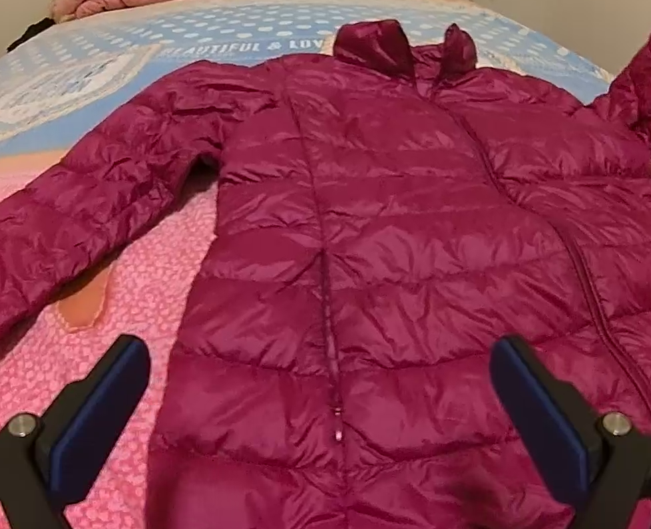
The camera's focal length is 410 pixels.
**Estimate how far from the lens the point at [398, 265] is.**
about 22 cm

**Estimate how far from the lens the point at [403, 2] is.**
about 98 cm

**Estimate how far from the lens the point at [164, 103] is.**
about 34 cm

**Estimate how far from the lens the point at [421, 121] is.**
about 35 cm

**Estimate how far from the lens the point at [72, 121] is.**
about 39 cm

